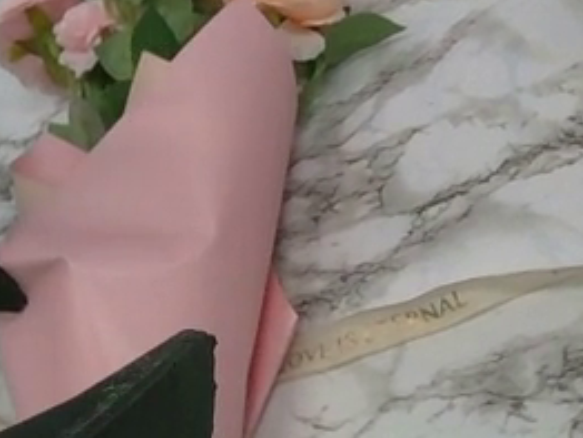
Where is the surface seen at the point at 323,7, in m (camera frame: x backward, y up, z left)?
(-0.517, 0.123, -0.020)

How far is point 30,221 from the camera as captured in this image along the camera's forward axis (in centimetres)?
48.4

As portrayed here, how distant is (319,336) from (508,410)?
0.115 m

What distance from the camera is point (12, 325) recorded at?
1.536 feet

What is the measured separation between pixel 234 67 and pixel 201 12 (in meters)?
0.119

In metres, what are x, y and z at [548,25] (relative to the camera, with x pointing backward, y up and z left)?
(-0.484, 0.111, -0.146)

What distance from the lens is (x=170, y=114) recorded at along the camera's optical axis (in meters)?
0.466

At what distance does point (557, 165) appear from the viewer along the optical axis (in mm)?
447

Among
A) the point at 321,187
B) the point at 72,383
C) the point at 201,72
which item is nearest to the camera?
the point at 72,383

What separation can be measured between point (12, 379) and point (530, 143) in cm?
29.0

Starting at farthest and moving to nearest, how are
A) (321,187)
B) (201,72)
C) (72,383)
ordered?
(321,187) → (201,72) → (72,383)

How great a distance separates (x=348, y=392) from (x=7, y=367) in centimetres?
16.9

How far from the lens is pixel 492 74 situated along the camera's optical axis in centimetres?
48.9

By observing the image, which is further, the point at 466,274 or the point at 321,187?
the point at 321,187

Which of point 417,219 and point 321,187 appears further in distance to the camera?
point 321,187

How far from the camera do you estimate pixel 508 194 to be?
0.454m

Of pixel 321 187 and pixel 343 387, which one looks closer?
pixel 343 387

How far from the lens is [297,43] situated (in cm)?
50.9

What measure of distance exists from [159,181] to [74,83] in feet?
0.592

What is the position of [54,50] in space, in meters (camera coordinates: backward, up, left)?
(-0.633, 0.115, 0.158)

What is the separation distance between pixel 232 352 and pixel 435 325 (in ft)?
0.336

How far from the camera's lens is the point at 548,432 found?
1.295 feet

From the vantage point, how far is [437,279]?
45.5 centimetres
